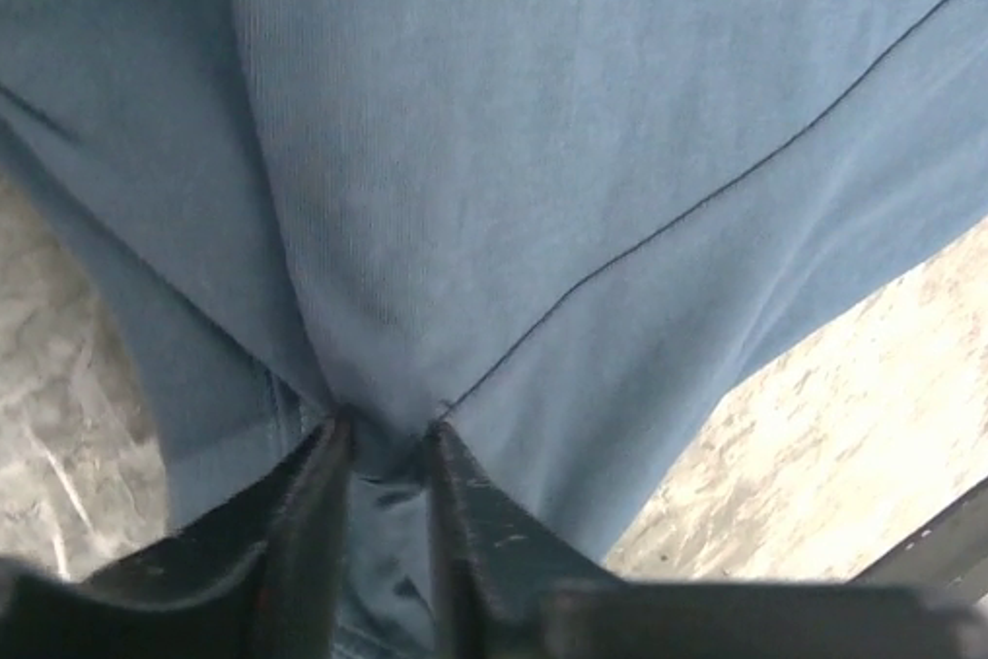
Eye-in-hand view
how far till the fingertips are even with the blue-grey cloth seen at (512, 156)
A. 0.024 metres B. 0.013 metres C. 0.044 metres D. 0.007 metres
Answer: C. 0.044 metres
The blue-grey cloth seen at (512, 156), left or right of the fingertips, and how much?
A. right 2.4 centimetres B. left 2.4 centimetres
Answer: A. right 2.4 centimetres
